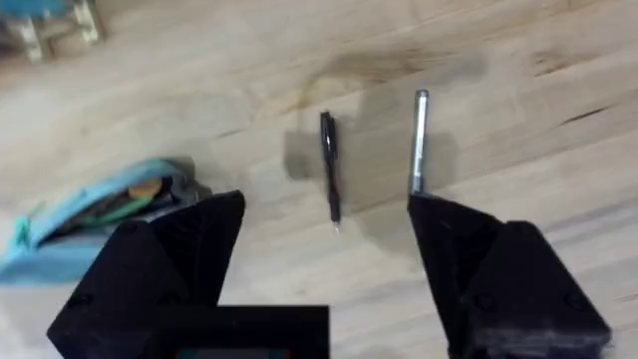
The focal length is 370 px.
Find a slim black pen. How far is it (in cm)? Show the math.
Pixel: (329, 171)
Opposite edges: (327, 111), (334, 223)
Span in the image = √((334 − 327)² + (223 − 111)²) = 112 px
True span ≈ 13.3 cm
Distance from the camera = focal length × true span / span in the image = 370 × 13.3 / 112 = 43.9 cm
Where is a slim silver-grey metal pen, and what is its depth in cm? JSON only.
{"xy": [419, 140], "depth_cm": 41.5}
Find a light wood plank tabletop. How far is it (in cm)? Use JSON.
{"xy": [558, 130], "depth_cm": 41.4}
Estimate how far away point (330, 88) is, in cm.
41.9
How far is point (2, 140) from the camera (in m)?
0.447
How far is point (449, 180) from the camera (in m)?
0.427
